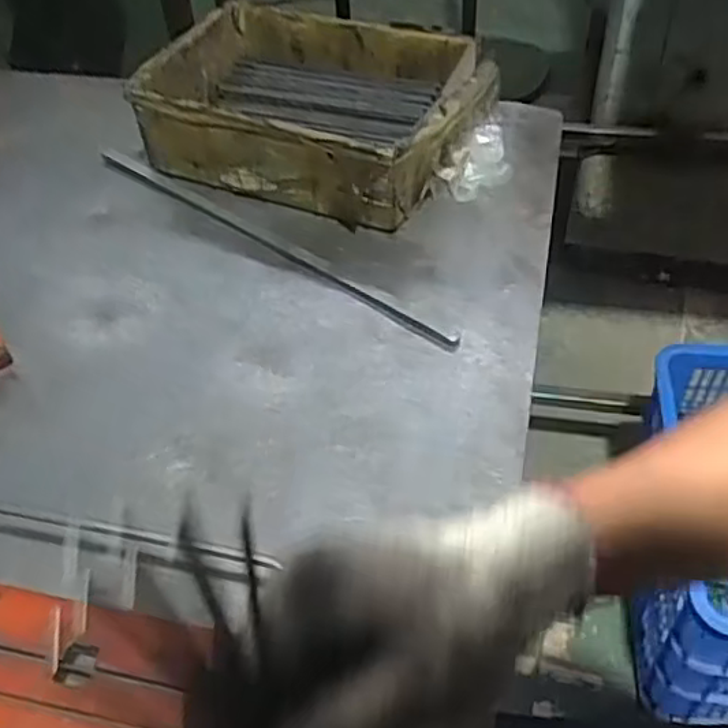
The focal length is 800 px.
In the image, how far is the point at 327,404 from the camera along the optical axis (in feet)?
1.64

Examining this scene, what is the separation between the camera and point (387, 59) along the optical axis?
0.69 meters

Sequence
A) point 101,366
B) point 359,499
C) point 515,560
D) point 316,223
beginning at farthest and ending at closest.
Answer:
point 316,223 → point 101,366 → point 359,499 → point 515,560

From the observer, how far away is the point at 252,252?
597mm

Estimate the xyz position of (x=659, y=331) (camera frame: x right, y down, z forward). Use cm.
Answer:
(55.3, -6.1, 148.4)

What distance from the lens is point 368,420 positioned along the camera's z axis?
0.49 meters

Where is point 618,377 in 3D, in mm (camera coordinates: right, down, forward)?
(474, 26, 1477)

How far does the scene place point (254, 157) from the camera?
610 mm

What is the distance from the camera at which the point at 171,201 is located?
640 mm

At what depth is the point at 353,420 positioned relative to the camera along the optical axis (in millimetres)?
492

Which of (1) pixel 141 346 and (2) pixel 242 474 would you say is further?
(1) pixel 141 346

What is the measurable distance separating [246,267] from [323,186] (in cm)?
8.4

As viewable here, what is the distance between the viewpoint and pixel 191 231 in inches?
24.27

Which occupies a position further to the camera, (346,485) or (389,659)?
(346,485)

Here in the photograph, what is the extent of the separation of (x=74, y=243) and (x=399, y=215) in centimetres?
25.1

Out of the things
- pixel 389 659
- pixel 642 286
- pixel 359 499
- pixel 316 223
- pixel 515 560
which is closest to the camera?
pixel 389 659

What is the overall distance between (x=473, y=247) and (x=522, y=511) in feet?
1.12

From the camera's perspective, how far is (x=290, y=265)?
586 mm

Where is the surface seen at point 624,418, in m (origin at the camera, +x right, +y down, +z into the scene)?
(0.420, 0.088, 1.274)

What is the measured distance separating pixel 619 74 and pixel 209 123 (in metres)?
1.31

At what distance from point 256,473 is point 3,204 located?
1.131 ft

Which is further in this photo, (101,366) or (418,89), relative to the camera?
(418,89)
